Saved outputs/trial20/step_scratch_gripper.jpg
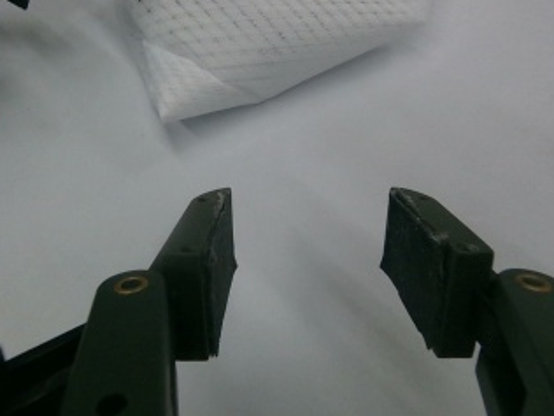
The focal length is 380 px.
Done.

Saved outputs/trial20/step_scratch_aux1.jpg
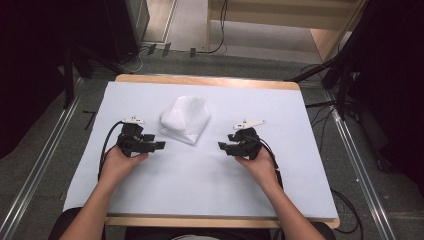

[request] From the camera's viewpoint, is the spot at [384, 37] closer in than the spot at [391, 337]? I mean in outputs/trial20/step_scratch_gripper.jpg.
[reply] no
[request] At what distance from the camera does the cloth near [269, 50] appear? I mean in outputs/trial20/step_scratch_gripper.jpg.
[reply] about 0.17m
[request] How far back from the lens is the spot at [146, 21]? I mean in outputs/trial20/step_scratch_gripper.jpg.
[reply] about 0.18m
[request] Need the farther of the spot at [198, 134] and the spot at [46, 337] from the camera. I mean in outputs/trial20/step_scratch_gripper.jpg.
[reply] the spot at [198, 134]
